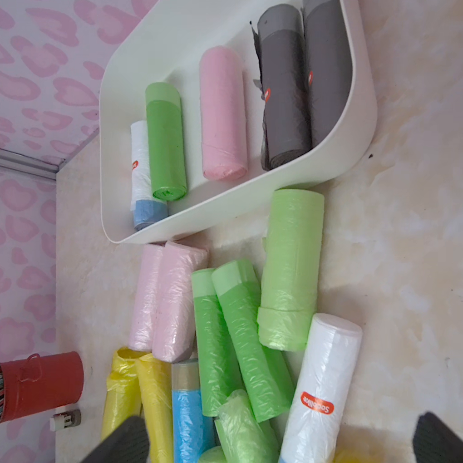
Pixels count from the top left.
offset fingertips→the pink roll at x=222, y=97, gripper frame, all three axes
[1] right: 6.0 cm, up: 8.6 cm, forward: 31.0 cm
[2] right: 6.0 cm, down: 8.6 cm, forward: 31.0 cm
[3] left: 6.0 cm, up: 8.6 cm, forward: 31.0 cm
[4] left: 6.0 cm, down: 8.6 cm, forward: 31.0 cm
3
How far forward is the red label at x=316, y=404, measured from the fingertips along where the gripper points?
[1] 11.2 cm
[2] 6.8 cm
1
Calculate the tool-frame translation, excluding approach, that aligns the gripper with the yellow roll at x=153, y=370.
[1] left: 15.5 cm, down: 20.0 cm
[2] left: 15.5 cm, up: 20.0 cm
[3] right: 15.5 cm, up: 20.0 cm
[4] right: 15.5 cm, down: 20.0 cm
1
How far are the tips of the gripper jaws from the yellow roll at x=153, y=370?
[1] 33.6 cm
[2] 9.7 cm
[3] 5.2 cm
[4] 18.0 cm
1
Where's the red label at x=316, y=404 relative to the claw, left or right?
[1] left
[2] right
2
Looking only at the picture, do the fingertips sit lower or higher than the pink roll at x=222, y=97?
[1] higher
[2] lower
2
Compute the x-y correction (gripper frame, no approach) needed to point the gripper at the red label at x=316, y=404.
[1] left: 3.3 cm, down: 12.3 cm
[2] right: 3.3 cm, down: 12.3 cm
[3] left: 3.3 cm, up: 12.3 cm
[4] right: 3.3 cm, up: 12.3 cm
2
